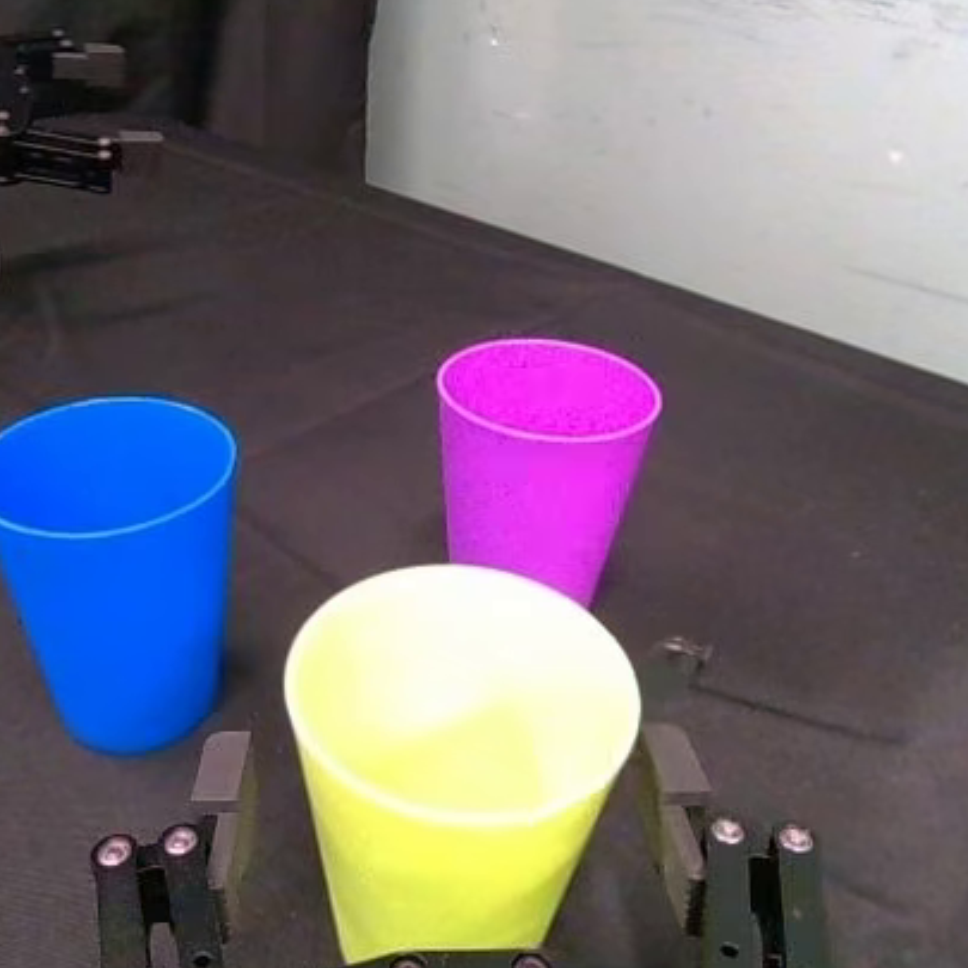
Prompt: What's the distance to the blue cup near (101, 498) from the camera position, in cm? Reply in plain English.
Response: The distance from the camera to the blue cup near (101, 498) is 26.5 centimeters.

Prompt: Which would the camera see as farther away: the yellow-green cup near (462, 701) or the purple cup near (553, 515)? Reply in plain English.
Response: In this photo, of the yellow-green cup near (462, 701) and the purple cup near (553, 515), the more distant one is the purple cup.

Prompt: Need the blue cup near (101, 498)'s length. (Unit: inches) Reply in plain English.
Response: The object referred to as the blue cup near (101, 498) is roughly 3.6 inches long.

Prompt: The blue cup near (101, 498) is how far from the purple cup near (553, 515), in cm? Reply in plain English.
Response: The segment joining the purple cup near (553, 515) and the blue cup near (101, 498) has a length of 12.6 centimeters.

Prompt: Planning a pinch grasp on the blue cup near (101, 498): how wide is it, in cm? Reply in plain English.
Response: Width-wise, the blue cup near (101, 498) comes in at 5.5 centimeters.

